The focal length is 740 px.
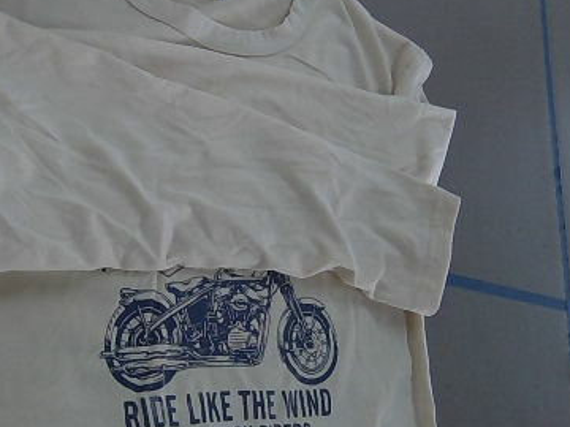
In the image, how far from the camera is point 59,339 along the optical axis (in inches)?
14.44

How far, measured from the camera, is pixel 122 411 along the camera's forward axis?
0.382 metres

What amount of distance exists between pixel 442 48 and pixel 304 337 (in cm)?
31.5

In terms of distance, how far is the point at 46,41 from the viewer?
0.389 m

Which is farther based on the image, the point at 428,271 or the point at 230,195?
the point at 428,271

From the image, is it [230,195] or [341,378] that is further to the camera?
[341,378]

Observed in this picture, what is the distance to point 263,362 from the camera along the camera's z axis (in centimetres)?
45.5

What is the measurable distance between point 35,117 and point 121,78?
63 mm

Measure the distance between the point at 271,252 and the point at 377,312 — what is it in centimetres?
10.8

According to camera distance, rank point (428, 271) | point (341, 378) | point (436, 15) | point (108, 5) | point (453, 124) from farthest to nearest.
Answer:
1. point (436, 15)
2. point (453, 124)
3. point (428, 271)
4. point (341, 378)
5. point (108, 5)

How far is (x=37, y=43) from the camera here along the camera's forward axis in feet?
1.259

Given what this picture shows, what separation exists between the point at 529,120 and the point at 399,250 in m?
0.280

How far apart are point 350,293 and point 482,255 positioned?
17.1 centimetres

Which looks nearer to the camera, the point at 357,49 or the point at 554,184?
the point at 357,49

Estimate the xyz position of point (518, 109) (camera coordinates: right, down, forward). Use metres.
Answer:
(0.222, -0.099, 0.729)

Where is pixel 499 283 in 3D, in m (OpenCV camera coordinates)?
(0.181, 0.060, 0.646)

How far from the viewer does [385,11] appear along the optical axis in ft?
2.027

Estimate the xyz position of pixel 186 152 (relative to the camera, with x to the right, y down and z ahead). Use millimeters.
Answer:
(-60, -37, 440)

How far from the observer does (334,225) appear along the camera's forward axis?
1.648 ft

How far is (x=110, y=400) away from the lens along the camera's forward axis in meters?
0.378

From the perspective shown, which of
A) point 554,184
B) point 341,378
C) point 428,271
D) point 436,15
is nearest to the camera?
point 341,378

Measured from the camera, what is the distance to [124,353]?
0.391 m

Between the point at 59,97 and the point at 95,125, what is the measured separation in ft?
0.084
